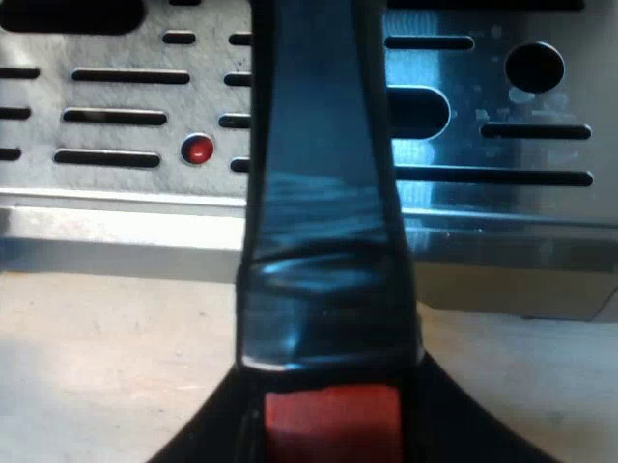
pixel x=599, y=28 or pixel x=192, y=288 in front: Pixel x=599, y=28.
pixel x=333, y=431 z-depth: 8.3 cm.
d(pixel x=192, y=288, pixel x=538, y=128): 14.6 cm.
